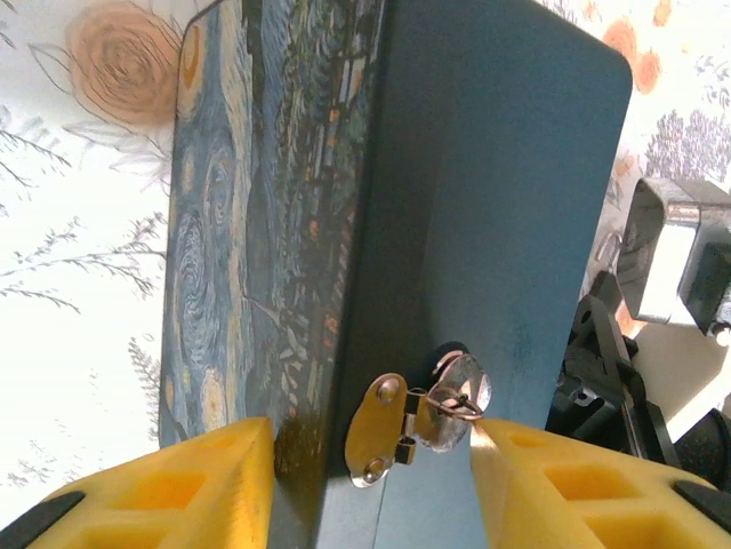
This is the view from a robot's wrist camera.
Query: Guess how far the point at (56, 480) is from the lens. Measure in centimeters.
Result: Maybe 17.6 cm.
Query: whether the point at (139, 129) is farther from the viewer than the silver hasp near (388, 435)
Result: Yes.
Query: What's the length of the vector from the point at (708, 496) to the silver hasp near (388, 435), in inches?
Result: 2.0 in or so.
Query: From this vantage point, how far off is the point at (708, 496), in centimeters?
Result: I'd say 6.1 cm.
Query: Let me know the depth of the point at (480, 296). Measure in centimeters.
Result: The point at (480, 296) sits about 9.3 cm away.
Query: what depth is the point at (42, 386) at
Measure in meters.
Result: 0.165 m.
